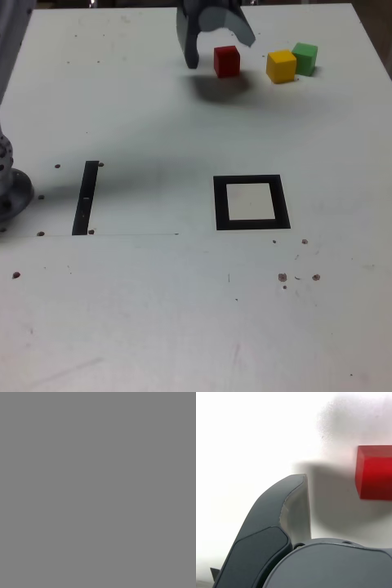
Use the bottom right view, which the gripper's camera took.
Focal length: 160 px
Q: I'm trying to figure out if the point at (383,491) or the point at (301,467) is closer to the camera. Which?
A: Out of the point at (383,491) and the point at (301,467), closest to the camera is the point at (383,491).
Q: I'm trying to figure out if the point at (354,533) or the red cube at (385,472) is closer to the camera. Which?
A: Out of the point at (354,533) and the red cube at (385,472), closest to the camera is the red cube at (385,472).
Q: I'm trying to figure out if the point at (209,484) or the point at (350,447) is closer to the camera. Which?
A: Out of the point at (209,484) and the point at (350,447), closest to the camera is the point at (350,447).
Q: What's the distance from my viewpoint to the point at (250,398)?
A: By my estimate, the point at (250,398) is 0.157 metres from the camera.
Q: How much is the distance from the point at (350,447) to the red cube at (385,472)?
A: The estimated distance from the red cube at (385,472) to the point at (350,447) is 0.049 metres.
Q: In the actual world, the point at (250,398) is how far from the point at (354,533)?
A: Taking depth into account, the point at (250,398) and the point at (354,533) are 0.201 metres apart.
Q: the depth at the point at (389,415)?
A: In this image, the depth of the point at (389,415) is roughly 0.139 metres.
